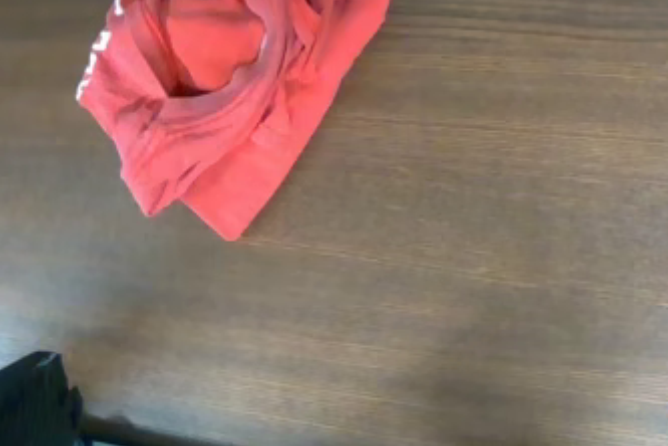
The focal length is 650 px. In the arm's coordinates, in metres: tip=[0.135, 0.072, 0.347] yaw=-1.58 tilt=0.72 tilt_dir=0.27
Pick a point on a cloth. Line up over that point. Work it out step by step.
Cloth: pixel (219, 69)
Spot straight below the gripper: (500, 339)
Gap right in the image ≈ -0.191 m
Gap up in the image ≈ 0.188 m
Image right, in the arm's axes = (cos(yaw), sin(yaw)) = (cos(-1.58), sin(-1.58)) = (-0.009, -1.000)
Image up, in the arm's axes = (-sin(yaw), cos(yaw)) = (1.000, -0.009)
Move = gap right * image right + gap up * image up = -0.191 * (-0.009, -1.000) + 0.188 * (1.000, -0.009) = (0.190, 0.189) m
Goal = tip + move = (0.135, 0.072) + (0.190, 0.189) = (0.325, 0.261) m
Length of the move = sqrt(0.190^2 + 0.189^2) = 0.268 m
Already lined up (within 0.02 m)? 0.268 >= 0.02, so no
